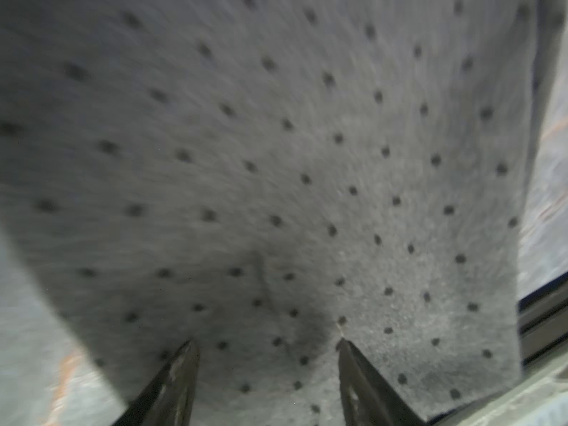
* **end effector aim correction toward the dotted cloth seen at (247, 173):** 0.7 cm left and 5.8 cm up
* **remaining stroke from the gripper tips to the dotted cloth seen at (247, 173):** 3.2 cm
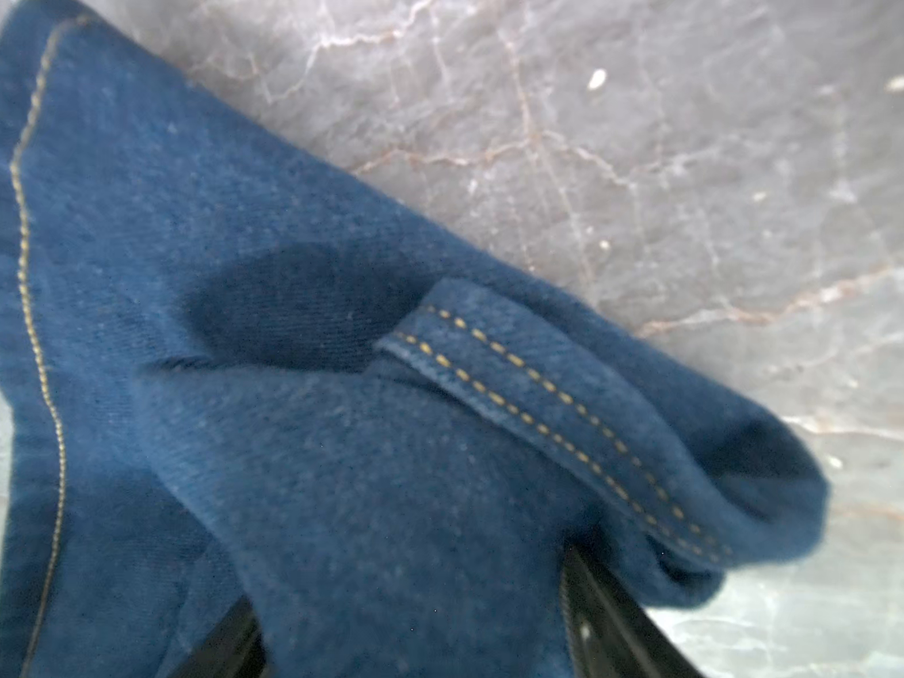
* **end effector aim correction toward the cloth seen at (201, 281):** 5.5 cm left and 6.0 cm up
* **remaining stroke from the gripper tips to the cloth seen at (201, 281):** 2.3 cm
